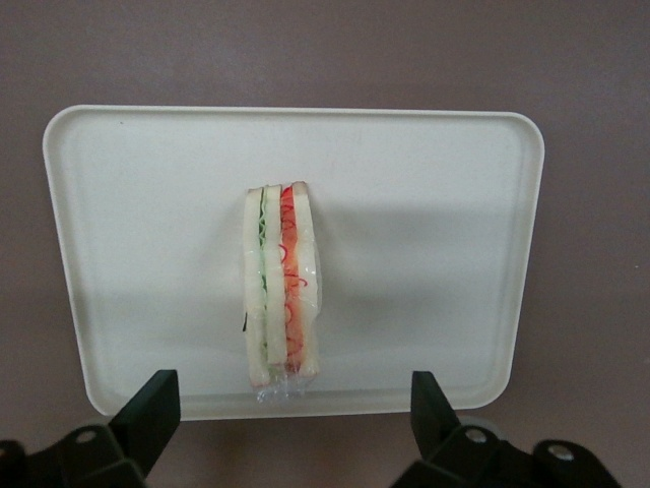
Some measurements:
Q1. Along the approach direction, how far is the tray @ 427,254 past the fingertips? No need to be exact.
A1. 18 centimeters

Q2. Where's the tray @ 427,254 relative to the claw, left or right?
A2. right

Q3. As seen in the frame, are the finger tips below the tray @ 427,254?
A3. yes

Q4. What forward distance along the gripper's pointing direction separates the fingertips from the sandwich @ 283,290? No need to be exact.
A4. 10 centimeters

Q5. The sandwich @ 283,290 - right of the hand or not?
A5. no

